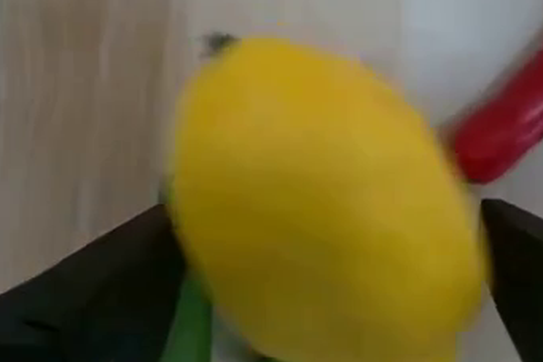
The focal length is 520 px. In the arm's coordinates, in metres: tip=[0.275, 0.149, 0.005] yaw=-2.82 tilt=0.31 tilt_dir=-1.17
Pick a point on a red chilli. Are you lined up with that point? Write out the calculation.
Red chilli: at (534, 102)
Going straight down, the gripper lands at: (334, 225)
Offset right in the image: about 0.041 m
Offset up in the image: about 0.026 m
Image right, in the arm's axes = (cos(yaw), sin(yaw)) = (cos(-2.82), sin(-2.82)) = (-0.949, -0.316)
Image up, in the arm's axes = (-sin(yaw), cos(yaw)) = (0.316, -0.949)
Move = offset right * image right + offset up * image up = 0.041 * (-0.949, -0.316) + 0.026 * (0.316, -0.949) = (-0.031, -0.038) m
New position = tip + move = (0.275, 0.149) + (-0.031, -0.038) = (0.244, 0.111) m
Length of the move = sqrt((-0.031)^2 + (-0.038)^2) = 0.049 m
Lined up (within 0.02 m)? 0.049 >= 0.02, so no
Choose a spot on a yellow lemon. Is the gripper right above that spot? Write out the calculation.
Yellow lemon: at (320, 206)
Going straight down, the gripper lands at: (334, 225)
Offset right in the image: about -0.005 m
Offset up in the image: about 0.011 m
Image right, in the arm's axes = (cos(yaw), sin(yaw)) = (cos(-2.82), sin(-2.82)) = (-0.949, -0.316)
Image up, in the arm's axes = (-sin(yaw), cos(yaw)) = (0.316, -0.949)
Move = offset right * image right + offset up * image up = -0.005 * (-0.949, -0.316) + 0.011 * (0.316, -0.949) = (0.008, -0.009) m
New position = tip + move = (0.275, 0.149) + (0.008, -0.009) = (0.283, 0.140) m
Length of the move = sqrt(0.008^2 + (-0.009)^2) = 0.012 m
Lined up (within 0.02 m)? 0.012 < 0.02, so yes
